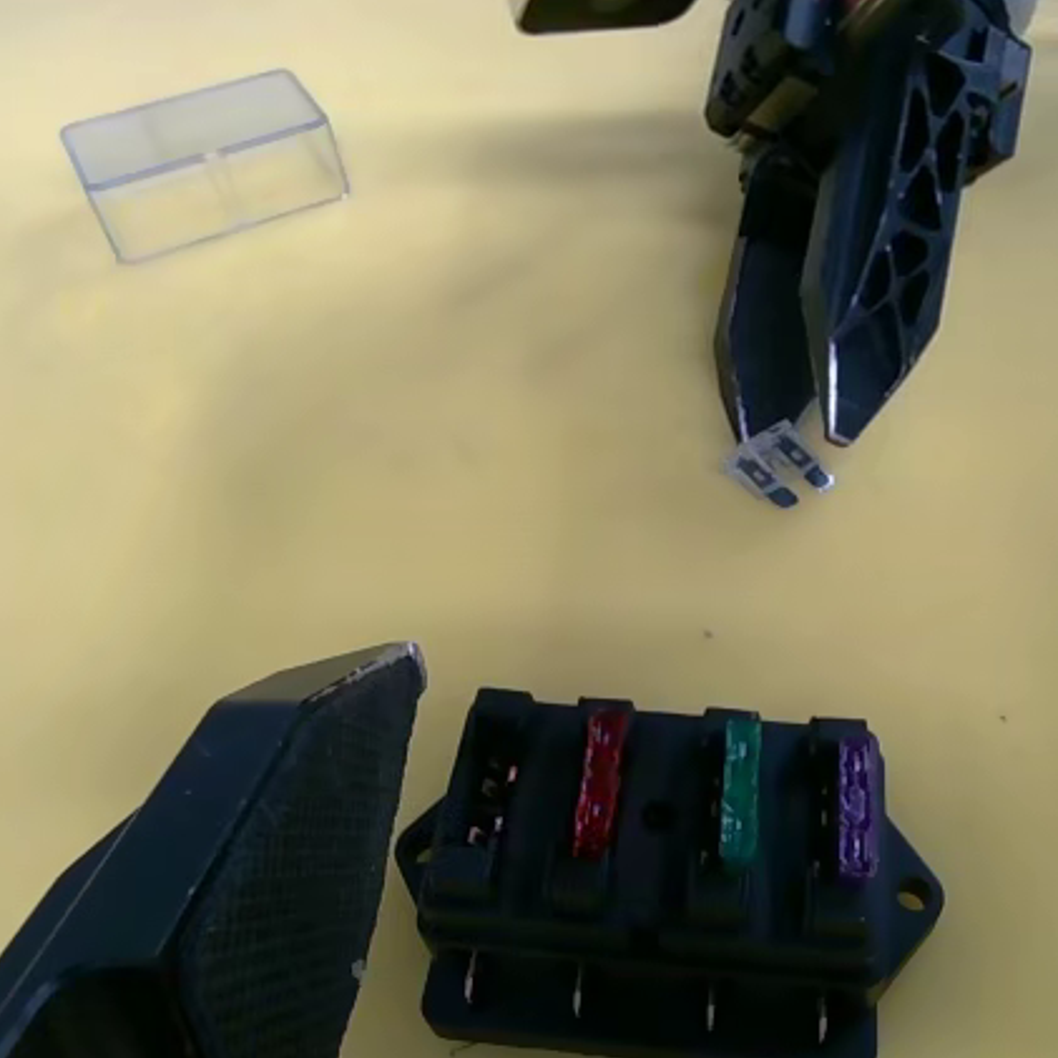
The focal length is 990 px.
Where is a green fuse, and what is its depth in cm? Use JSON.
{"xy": [735, 782], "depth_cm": 12.3}
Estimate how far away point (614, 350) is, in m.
0.23
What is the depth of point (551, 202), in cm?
26.6
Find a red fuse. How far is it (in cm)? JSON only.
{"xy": [601, 767], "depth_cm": 12.7}
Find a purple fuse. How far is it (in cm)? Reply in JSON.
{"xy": [853, 800], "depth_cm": 12.1}
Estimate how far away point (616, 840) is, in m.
0.13
